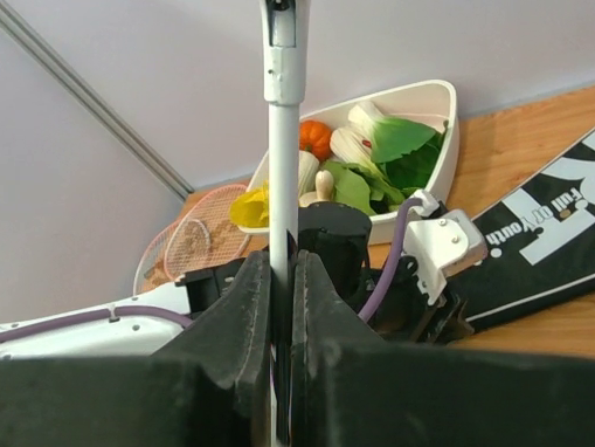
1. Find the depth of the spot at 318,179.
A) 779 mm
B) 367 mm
A
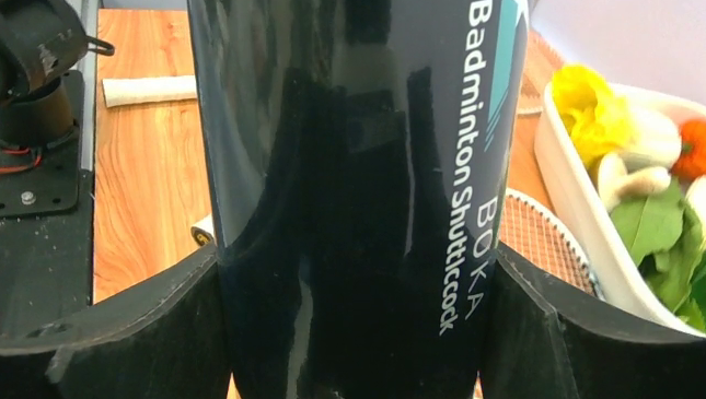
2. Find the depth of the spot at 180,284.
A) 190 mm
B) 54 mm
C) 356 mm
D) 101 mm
D
